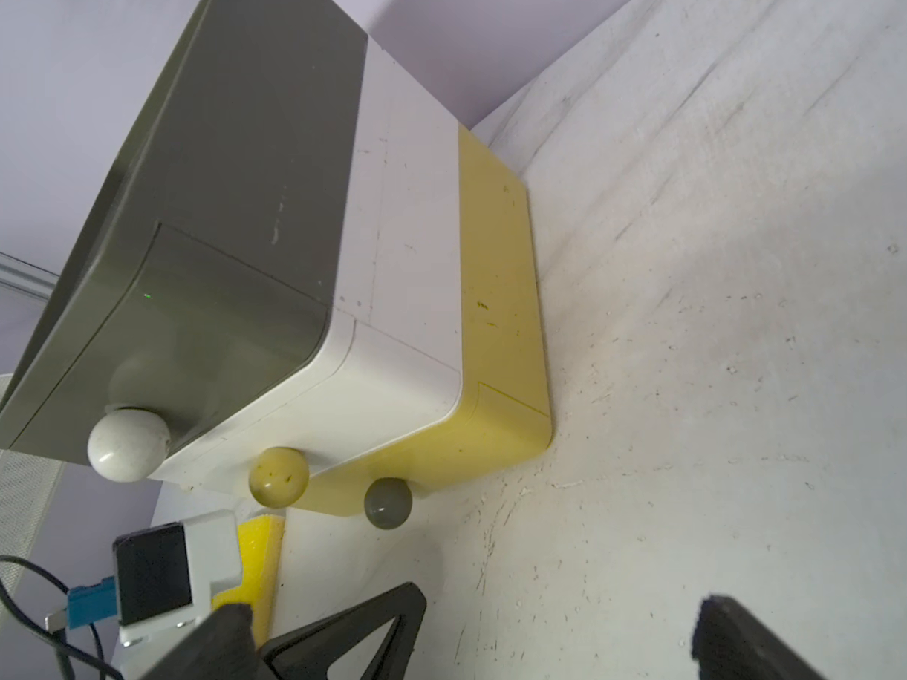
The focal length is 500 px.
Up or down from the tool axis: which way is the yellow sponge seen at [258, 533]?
down
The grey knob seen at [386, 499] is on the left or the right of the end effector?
left
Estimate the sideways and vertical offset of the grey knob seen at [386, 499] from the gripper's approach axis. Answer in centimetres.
left 5.1, down 11.9
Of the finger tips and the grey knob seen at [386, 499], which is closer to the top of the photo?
the grey knob seen at [386, 499]
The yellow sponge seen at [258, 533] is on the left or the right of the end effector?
left
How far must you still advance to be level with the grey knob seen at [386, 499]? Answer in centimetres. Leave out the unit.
16.0
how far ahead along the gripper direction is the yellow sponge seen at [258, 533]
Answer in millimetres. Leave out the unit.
260
